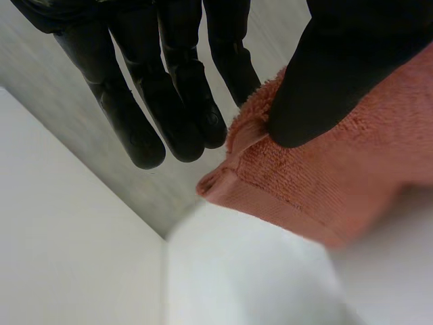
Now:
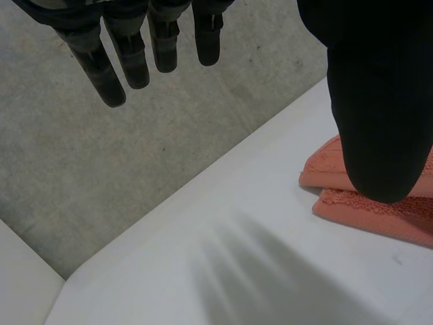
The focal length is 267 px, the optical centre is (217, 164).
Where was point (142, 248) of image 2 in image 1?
[237, 211]
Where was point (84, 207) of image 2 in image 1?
[173, 180]
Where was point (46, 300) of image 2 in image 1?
[159, 253]
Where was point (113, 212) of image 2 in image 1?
[196, 183]
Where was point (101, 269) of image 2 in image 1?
[201, 228]
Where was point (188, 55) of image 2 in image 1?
[254, 36]
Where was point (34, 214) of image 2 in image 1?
[136, 187]
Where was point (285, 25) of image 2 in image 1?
out of view
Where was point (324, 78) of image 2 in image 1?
hidden
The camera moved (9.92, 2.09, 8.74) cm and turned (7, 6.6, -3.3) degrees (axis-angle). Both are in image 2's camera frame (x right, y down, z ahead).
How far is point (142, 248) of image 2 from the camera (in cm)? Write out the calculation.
Same point in image 1: (237, 211)
Lens distortion: small
Without the rotation = (237, 211) rotated by (-7, -6.6, 3.3) degrees = (203, 246)
Disparity in x = 203 − 142 = 61 px
Pixels from centre = 203 − 217 = -14 px
Depth = (focal length × move right − pixels from centre × move ahead) / disparity = (267 × 9.92 − (-14) × 8.74) / 61 = (2648.64 − (-122.36)) / 61 = 2771 / 61 = 45.4 cm
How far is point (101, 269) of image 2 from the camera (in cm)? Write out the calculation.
Same point in image 1: (201, 228)
Lens distortion: small
Without the rotation = (201, 228) rotated by (-7, -6.6, 3.3) degrees = (164, 263)
Disparity in x = 164 − 101 = 63 px
Pixels from centre = 164 − 217 = -53 px
Depth = (focal length × move right − pixels from centre × move ahead) / disparity = (267 × 9.92 − (-53) × 8.74) / 63 = (2648.64 − (-463.22)) / 63 = 3111.86 / 63 = 49.4 cm
